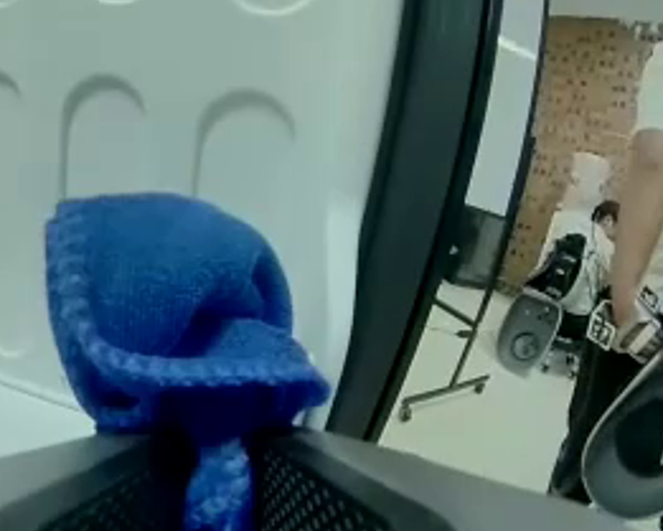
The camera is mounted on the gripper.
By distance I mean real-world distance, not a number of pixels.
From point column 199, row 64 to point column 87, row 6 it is 6 centimeters.
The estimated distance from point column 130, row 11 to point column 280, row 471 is 16 centimeters.
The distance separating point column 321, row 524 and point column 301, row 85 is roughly 13 centimeters.
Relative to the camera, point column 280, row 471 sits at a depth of 9 centimeters.
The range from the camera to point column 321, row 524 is 8 centimeters.
